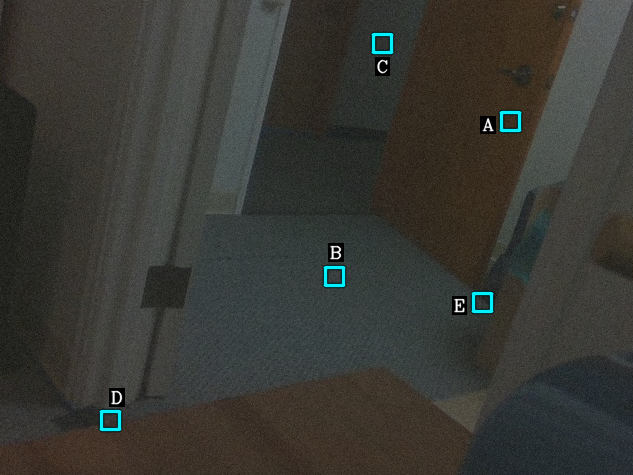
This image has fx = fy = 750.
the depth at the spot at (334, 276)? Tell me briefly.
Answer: 2.99 m, roughly.
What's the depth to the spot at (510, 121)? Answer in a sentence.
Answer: I'd say 3.21 m.
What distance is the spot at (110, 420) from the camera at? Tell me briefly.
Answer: Looks like 1.74 m.
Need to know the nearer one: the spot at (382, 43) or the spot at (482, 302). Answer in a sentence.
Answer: The spot at (482, 302) is closer.
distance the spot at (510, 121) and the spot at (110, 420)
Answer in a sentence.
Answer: It's about 2.17 m.
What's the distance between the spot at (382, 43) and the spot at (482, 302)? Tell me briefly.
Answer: Looks like 2.27 m.
